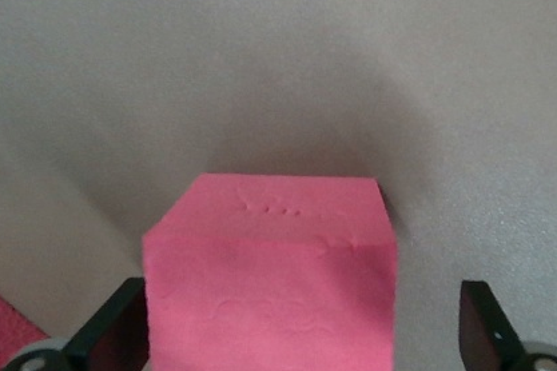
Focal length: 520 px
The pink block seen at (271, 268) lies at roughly 5 in from the camera.
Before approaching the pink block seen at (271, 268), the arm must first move 0 in left and 1 in up.
